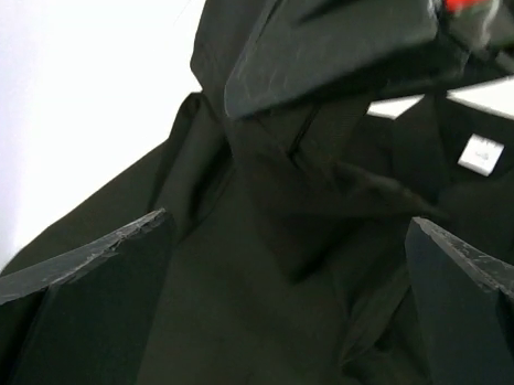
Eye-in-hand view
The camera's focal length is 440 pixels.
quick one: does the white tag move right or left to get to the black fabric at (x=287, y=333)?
left
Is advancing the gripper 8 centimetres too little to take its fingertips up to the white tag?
yes
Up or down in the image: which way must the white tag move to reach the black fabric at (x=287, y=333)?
down
